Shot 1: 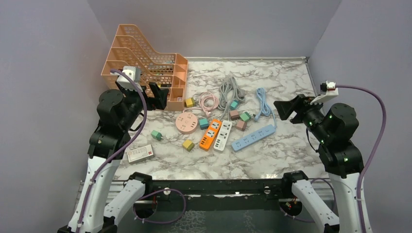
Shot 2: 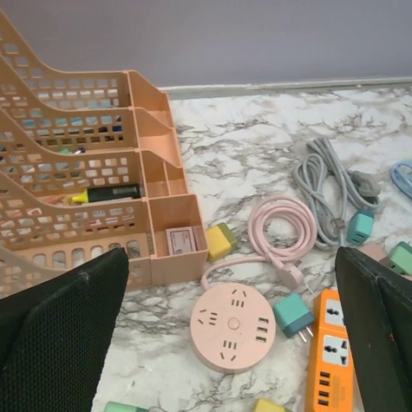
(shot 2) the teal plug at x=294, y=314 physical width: 4.7 centimetres.
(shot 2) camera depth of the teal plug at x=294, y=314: 49.3 centimetres.
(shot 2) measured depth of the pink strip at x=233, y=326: 46.7 centimetres.
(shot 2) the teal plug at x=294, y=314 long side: 6.8 centimetres.
